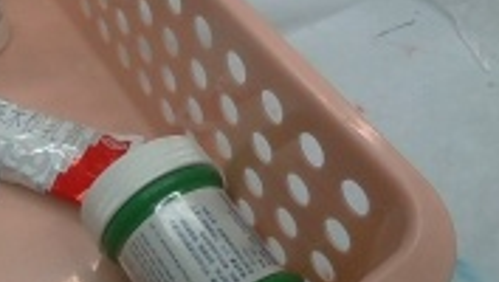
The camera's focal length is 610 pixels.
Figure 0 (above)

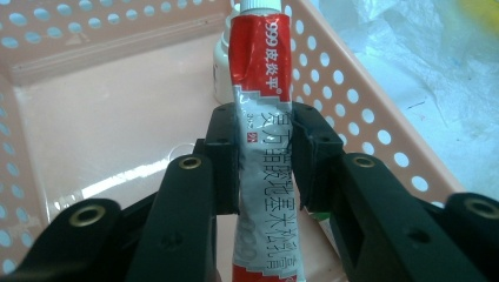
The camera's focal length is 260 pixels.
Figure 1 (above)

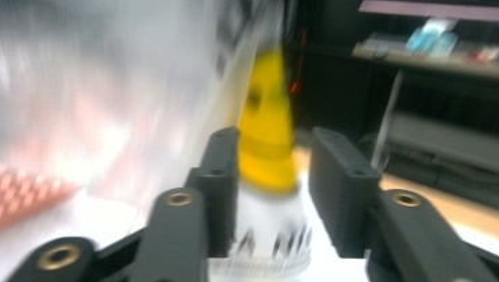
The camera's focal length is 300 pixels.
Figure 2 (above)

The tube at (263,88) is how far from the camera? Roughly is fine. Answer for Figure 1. About 87 mm from the camera.
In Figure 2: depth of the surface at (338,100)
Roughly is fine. 1814 mm or so.
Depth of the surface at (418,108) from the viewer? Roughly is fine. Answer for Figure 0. Roughly 245 mm from the viewpoint.
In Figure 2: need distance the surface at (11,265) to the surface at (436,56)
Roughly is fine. Estimated: 1330 mm.
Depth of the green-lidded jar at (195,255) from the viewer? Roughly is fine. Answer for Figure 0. Somewhere near 155 mm.
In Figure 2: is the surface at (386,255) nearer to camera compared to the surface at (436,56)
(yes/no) Yes
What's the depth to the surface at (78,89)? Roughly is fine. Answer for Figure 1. Roughly 206 mm.
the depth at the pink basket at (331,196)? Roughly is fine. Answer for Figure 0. About 141 mm from the camera.
